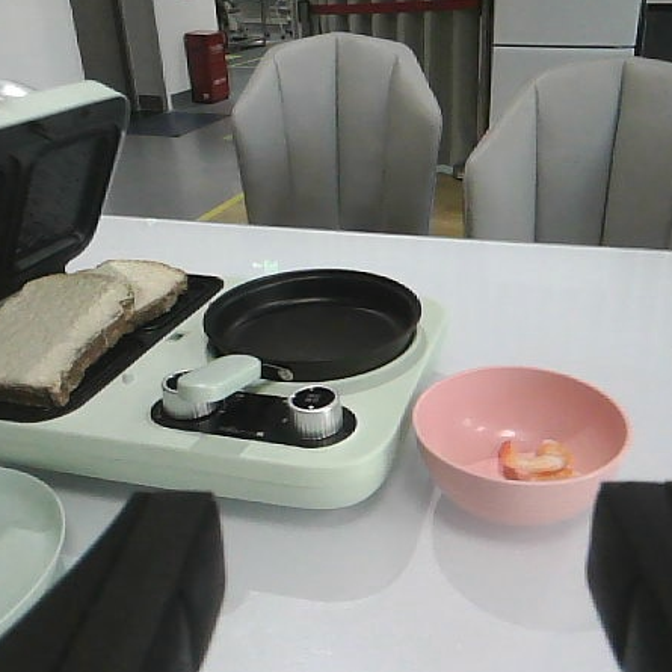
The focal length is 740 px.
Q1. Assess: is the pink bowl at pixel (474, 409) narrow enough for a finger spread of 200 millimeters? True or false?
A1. true

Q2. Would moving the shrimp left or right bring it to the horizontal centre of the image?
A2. left

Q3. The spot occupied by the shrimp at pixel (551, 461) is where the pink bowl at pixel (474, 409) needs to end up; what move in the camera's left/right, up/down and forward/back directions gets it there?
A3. 44 millimeters right, 29 millimeters down, 38 millimeters back

